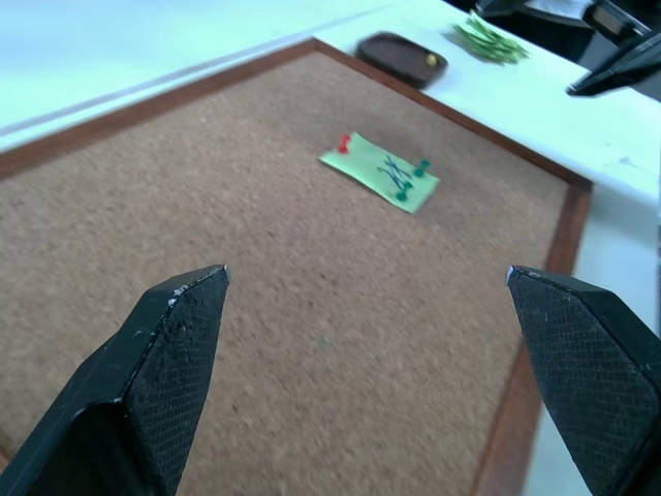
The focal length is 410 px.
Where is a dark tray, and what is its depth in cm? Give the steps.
Position in the image: (403, 60)
Edges: (364, 39), (439, 77)
Span in pixels = sqrt((439 - 364)^2 + (77 - 39)^2) = 84 px
Physical span: about 8.8 cm
Depth = focal length * physical span / span in pixels = 410 * 8.8 / 84 = 43.0 cm
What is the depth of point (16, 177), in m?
0.20
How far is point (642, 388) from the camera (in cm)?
6.0
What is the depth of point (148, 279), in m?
0.18
